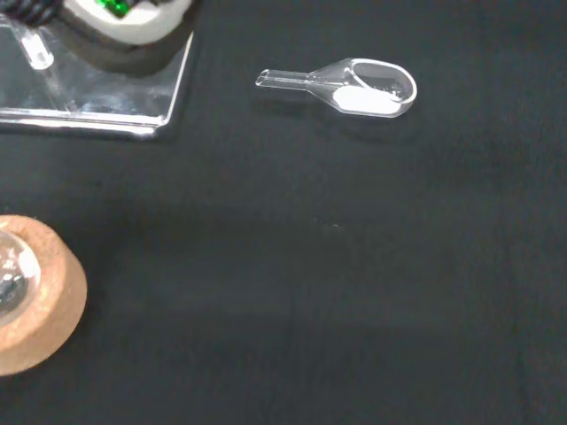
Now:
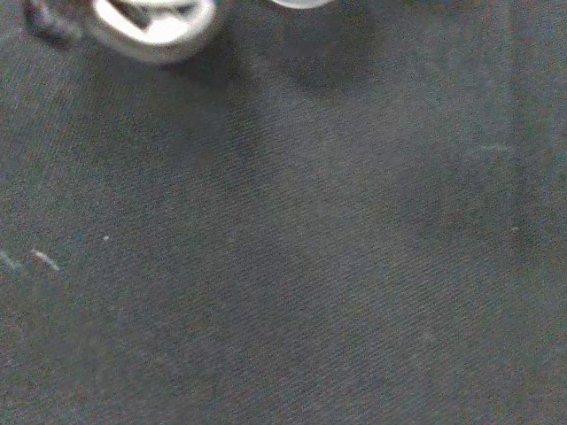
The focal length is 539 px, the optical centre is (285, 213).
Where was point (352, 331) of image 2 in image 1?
[440, 237]
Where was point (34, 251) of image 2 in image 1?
[333, 224]
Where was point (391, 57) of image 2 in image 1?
[440, 142]
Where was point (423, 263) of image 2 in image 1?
[464, 213]
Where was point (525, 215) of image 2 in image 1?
[504, 191]
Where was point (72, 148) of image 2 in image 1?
[336, 194]
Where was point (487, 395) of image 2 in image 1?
[494, 253]
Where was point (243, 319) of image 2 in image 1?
[402, 237]
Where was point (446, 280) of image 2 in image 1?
[474, 218]
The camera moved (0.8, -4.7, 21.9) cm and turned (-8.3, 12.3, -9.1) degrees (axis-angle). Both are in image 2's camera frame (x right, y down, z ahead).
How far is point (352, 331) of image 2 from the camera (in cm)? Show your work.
Match in image 1: (440, 237)
Lens distortion: small
Without the rotation = (440, 237) rotated by (8.3, -12.3, 9.1) degrees = (321, 174)
Disparity in y = 174 - 331 = -157 px
Pixels from centre = 174 - 213 = -39 px
Depth = (focal length * move down - pixels from centre * move ahead) / disparity = (539 * (-4.7) - (-39) * 21.9) / (-157) = (-2533.3 - (-854.1)) / (-157) = -1679.2 / (-157) = 10.7 cm
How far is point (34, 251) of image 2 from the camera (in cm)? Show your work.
Match in image 1: (333, 224)
Lens distortion: small
Without the rotation = (333, 224) rotated by (8.3, -12.3, 9.1) degrees = (221, 144)
Disparity in x = 221 - 34 = 187 px
Pixels from centre = 221 - 285 = -64 px
Depth = (focal length * move right - pixels from centre * move ahead) / disparity = (539 * 0.8 - (-64) * 21.9) / 187 = (431.2 - (-1401.6)) / 187 = 1832.8 / 187 = 9.8 cm
